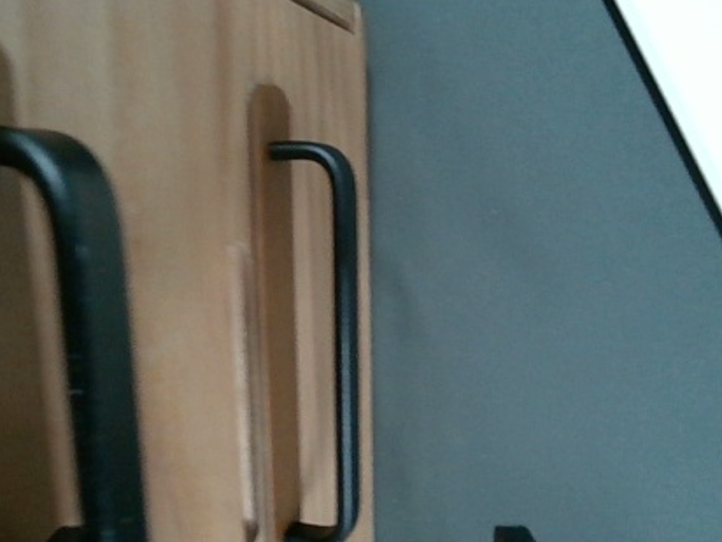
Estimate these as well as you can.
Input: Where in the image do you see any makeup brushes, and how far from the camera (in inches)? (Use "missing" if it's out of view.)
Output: missing
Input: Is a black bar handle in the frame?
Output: Yes.
